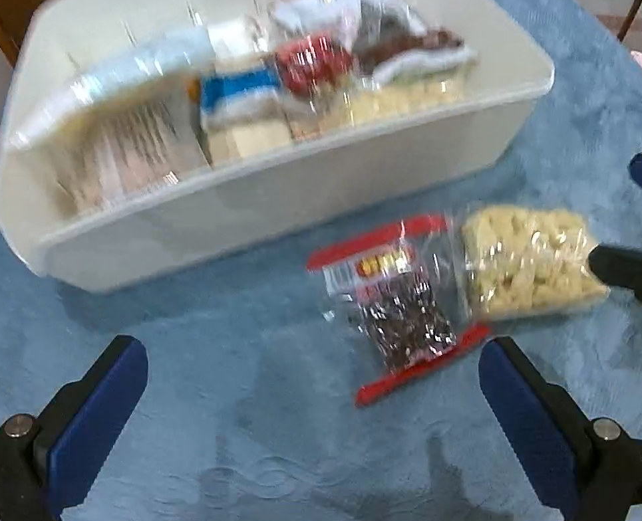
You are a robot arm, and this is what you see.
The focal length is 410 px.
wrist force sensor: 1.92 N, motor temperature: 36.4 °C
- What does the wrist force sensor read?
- 1.92 N
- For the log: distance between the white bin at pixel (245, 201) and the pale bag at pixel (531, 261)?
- 5.9 inches
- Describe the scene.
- A white plastic bin full of packaged items sits on a blue cloth-like surface. In front of it lie a clear packet with red ends and dark contents, and a clear packet of pale yellow pieces. Black gripper fingers with dark blue pads reach in from the bottom corners, and another dark object juts in from the right.
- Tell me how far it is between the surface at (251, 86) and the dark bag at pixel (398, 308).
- 6.8 inches
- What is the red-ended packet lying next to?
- The packet of pale yellow pieces
